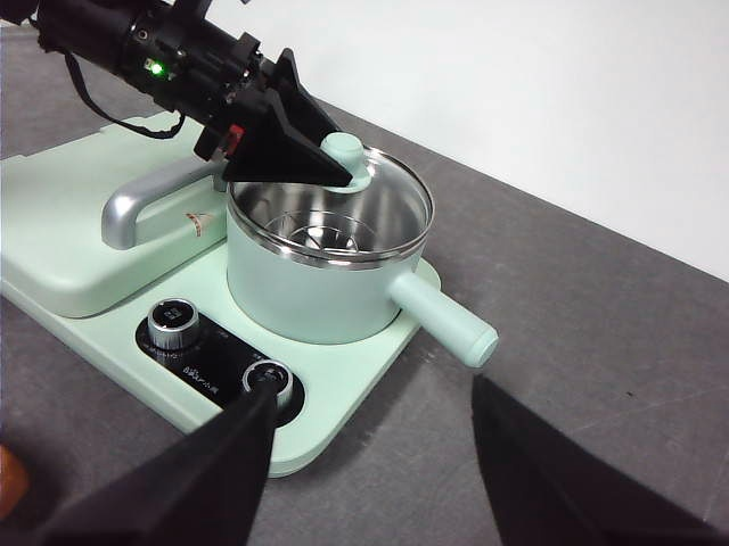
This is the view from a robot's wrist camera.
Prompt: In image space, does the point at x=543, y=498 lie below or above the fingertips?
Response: below

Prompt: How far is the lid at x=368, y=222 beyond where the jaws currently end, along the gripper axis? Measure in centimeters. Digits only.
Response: 31.8

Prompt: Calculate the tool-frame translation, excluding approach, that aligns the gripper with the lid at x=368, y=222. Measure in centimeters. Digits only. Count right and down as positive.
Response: (-0.4, 4.6)

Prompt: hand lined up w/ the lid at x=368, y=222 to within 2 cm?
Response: no

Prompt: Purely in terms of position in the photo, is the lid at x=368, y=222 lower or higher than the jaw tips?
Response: higher

